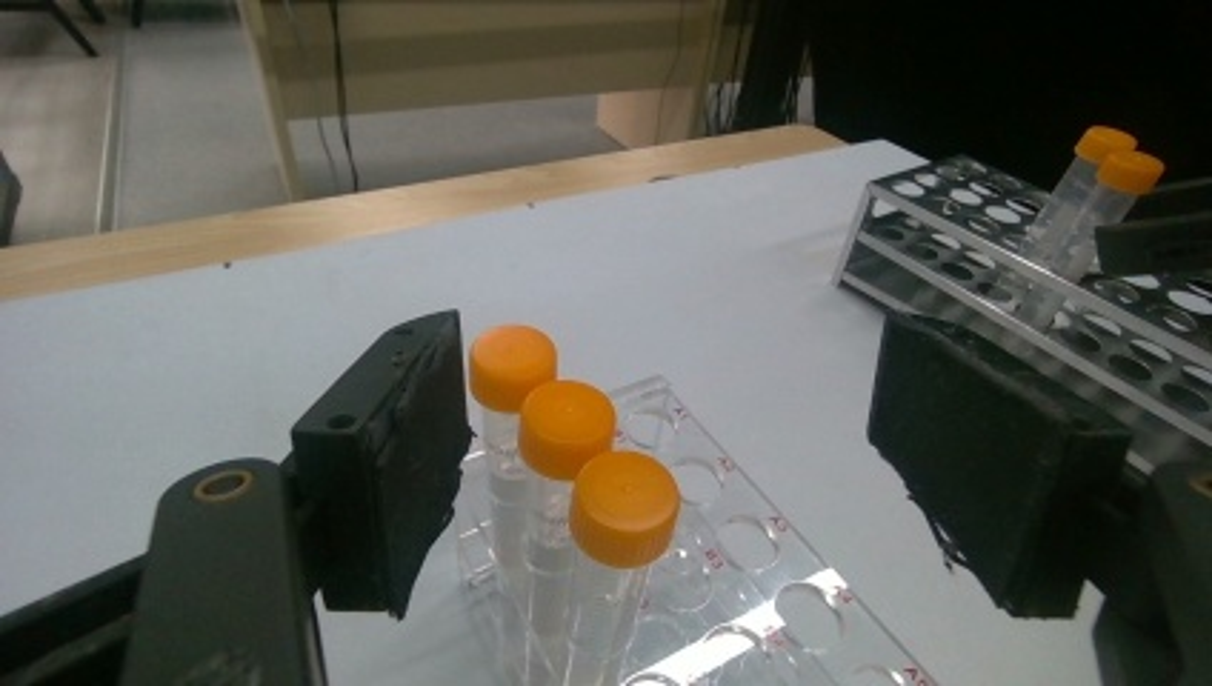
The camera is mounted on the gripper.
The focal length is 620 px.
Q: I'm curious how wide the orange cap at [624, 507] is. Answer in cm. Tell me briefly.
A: The orange cap at [624, 507] has a width of 2.0 centimetres.
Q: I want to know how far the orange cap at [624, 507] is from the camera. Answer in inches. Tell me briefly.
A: From the viewpoint of this photo, the orange cap at [624, 507] is 4.6 inches away.
